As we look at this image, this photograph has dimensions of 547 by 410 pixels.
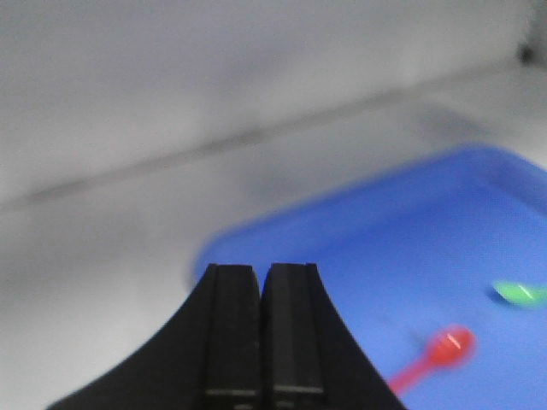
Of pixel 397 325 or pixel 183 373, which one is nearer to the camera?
pixel 183 373

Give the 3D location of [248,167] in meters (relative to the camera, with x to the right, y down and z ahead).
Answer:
(-0.017, -0.021, 0.475)

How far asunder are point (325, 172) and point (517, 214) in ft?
0.60

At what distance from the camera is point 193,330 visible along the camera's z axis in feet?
0.27

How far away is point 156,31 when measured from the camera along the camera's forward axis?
0.42 metres

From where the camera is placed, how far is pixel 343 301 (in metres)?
0.31

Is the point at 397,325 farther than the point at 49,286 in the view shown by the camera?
No

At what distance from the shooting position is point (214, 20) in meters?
0.44

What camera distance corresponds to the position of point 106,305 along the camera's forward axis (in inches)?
12.94

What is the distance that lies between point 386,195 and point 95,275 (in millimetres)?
264

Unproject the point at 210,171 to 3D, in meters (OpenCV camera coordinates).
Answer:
(-0.059, -0.017, 0.475)

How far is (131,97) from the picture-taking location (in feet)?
1.45

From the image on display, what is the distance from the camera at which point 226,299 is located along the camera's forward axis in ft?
0.31

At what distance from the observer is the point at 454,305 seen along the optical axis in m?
0.30

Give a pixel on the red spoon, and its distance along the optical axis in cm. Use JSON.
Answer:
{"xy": [431, 359], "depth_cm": 26.7}

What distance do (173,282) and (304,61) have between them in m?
0.31

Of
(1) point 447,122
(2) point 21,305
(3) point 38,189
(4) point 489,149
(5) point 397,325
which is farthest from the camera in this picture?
(1) point 447,122

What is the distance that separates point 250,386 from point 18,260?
37.6 cm
